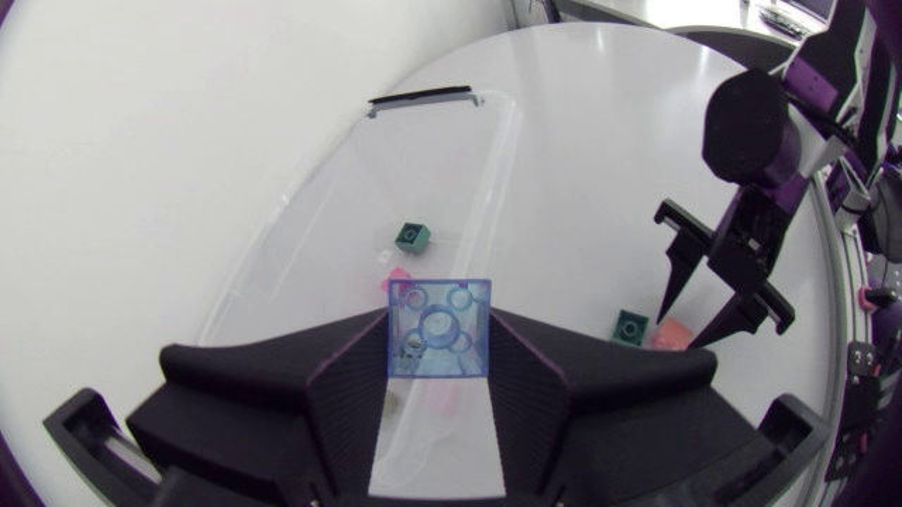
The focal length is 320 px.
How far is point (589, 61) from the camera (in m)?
0.552
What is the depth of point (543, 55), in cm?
61.3
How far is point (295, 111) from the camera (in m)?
0.530
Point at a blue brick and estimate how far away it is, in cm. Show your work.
Position in the image: (440, 328)
Endpoints: (439, 279), (439, 378)
Size in pixels = 378 - 279 = 99 px
Real size ≈ 3.2 cm
Distance = focal length · real size / size in pixels = 320 · 3.2 / 99 = 10.3 cm
